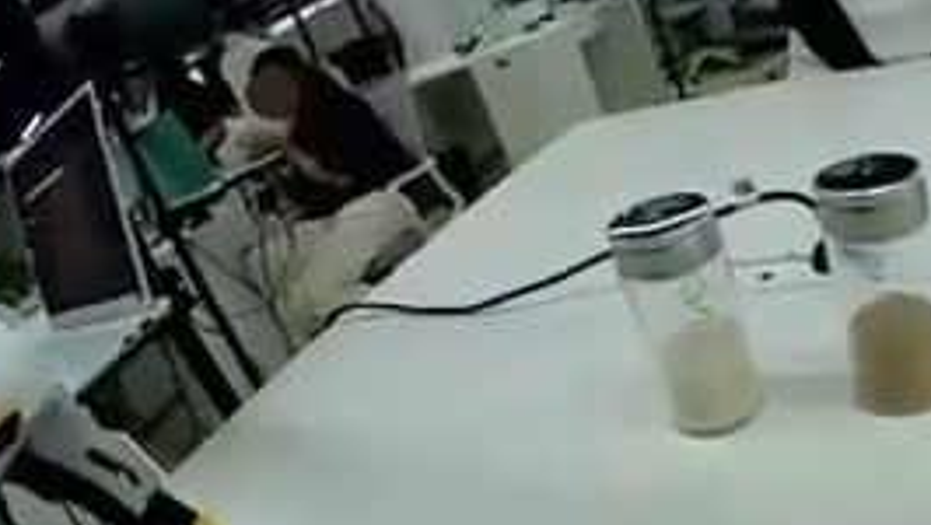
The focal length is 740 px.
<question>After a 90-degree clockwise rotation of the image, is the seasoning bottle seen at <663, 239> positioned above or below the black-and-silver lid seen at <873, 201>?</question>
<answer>Above</answer>
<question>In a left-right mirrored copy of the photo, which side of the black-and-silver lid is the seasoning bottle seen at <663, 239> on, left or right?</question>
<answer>Right</answer>
